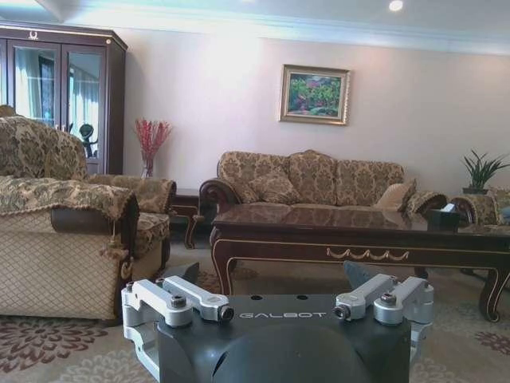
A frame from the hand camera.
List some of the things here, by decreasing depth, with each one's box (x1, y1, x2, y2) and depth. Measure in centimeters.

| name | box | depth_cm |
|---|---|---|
| framed painting | [280, 65, 351, 125] | 366.3 |
| green potted plant | [463, 149, 510, 195] | 354.4 |
| red flower bouquet | [135, 119, 173, 177] | 350.7 |
| glass vase | [141, 157, 154, 178] | 347.9 |
| patterned cushion | [288, 150, 337, 205] | 344.3 |
| patterned sofa | [200, 150, 447, 215] | 343.8 |
| patterned cushion | [336, 160, 404, 206] | 342.6 |
| patterned cushion | [218, 152, 288, 183] | 338.9 |
| patterned cushion | [249, 168, 300, 204] | 320.0 |
| dark wooden cabinet | [0, 22, 127, 174] | 319.7 |
| wooden side table | [172, 188, 204, 249] | 288.7 |
| patterned sofa | [451, 188, 510, 235] | 253.2 |
| dark tissue box | [426, 209, 460, 232] | 190.0 |
| patterned cushion | [135, 212, 170, 258] | 176.8 |
| patterned cushion | [0, 116, 86, 180] | 166.0 |
| floral carpet | [0, 249, 510, 383] | 148.9 |
| patterned sofa | [0, 116, 175, 320] | 144.2 |

